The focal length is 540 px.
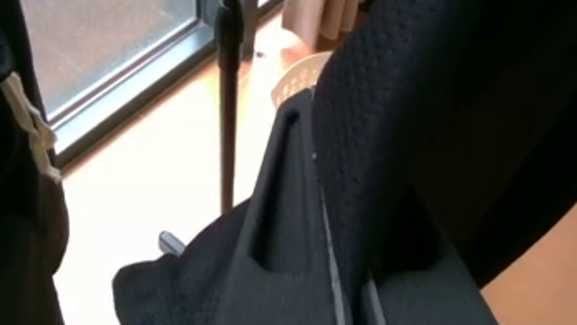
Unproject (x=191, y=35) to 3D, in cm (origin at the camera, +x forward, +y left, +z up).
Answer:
(159.8, 29.1, 38.2)

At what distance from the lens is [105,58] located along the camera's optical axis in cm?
140.3

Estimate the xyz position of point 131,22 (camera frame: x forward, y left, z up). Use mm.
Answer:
(1400, 414, 371)

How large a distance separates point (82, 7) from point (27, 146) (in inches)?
37.60

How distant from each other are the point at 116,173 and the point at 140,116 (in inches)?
7.66

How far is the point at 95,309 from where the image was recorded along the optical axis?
3.842 ft

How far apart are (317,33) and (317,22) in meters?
0.048

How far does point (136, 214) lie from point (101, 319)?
26.2cm

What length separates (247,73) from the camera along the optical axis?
1.619 metres

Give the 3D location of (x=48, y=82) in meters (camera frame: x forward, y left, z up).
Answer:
(1.292, 0.582, 0.196)

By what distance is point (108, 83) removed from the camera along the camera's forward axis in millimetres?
1441

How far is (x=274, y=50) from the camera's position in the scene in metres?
1.671

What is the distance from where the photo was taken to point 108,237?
1275 millimetres

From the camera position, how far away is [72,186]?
4.406 feet

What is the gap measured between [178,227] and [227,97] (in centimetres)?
71.9

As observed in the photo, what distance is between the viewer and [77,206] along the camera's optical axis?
4.308 ft

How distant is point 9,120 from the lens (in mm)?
351
